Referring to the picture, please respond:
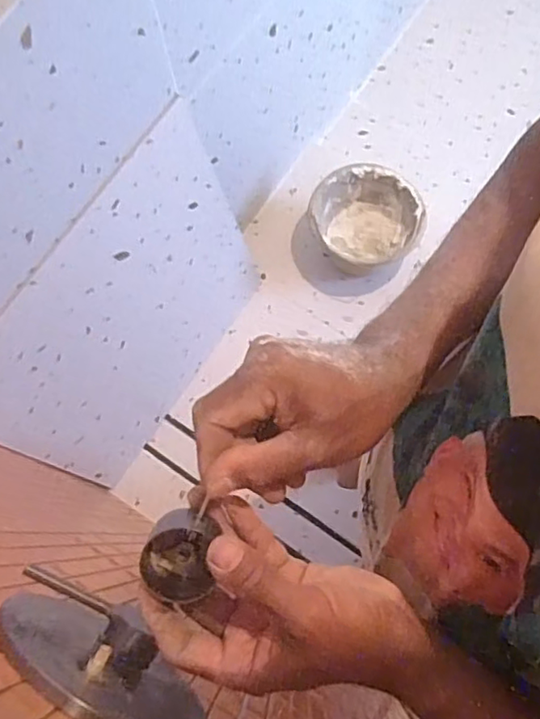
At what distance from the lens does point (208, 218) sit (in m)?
1.197

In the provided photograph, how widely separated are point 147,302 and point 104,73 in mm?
427

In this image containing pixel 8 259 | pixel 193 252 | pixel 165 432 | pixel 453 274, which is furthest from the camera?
pixel 165 432

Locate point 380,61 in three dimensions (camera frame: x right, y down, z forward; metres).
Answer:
(0.300, -0.795, 1.695)

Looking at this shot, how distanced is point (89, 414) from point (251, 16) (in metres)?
0.729

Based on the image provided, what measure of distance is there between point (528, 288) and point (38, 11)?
0.632 meters

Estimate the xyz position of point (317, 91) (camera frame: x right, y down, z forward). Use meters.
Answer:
(0.113, -0.614, 1.465)

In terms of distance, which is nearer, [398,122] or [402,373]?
[402,373]

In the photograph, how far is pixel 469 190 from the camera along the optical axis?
1613 millimetres

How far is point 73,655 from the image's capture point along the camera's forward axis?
1.277 ft

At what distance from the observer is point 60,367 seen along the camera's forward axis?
1037mm

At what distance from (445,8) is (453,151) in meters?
0.433

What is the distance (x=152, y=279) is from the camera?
1.139m

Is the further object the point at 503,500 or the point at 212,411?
the point at 212,411

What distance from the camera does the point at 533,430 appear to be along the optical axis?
255mm

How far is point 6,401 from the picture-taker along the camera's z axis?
0.981 meters

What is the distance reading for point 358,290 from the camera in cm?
148.0

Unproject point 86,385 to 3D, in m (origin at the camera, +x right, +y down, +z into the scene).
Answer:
(-0.316, 0.049, 1.113)

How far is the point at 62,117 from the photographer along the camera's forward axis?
0.800 metres

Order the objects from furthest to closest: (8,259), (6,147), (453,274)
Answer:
(8,259)
(6,147)
(453,274)

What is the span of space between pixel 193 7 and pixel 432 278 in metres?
0.726

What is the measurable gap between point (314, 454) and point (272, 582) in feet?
0.220

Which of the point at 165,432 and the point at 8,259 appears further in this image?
the point at 165,432
